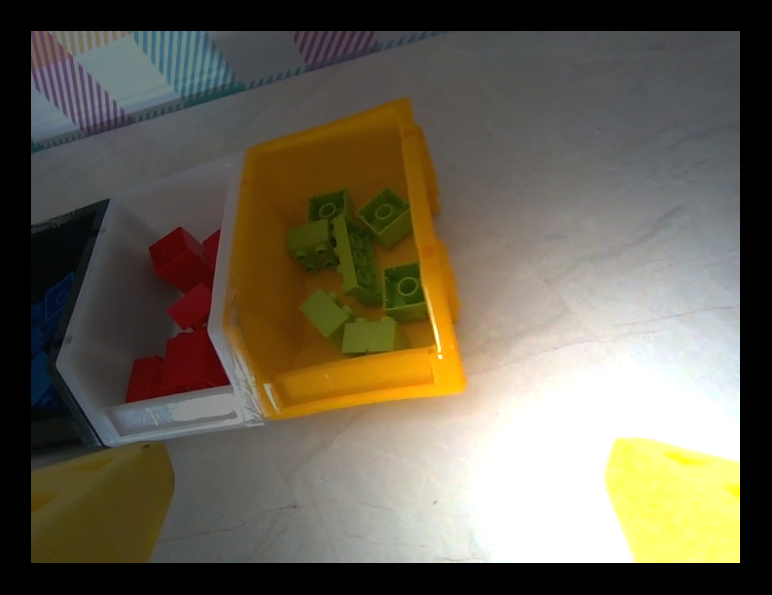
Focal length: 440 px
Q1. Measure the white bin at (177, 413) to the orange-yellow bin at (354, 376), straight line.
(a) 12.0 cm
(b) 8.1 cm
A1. (a)

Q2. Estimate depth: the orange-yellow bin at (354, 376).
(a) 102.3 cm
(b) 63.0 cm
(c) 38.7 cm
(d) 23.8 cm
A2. (d)

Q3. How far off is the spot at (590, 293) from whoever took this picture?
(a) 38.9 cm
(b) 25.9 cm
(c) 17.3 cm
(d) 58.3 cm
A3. (b)

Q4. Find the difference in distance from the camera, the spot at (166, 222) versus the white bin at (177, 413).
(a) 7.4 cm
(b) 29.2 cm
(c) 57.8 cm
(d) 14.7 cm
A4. (a)

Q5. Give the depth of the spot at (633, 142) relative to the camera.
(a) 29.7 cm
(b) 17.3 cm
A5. (a)

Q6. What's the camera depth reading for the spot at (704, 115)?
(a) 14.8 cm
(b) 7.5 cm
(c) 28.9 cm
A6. (c)

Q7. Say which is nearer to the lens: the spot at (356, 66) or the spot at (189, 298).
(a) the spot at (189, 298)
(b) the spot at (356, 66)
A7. (a)

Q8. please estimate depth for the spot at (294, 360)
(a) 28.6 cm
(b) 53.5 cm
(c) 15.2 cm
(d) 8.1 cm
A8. (a)

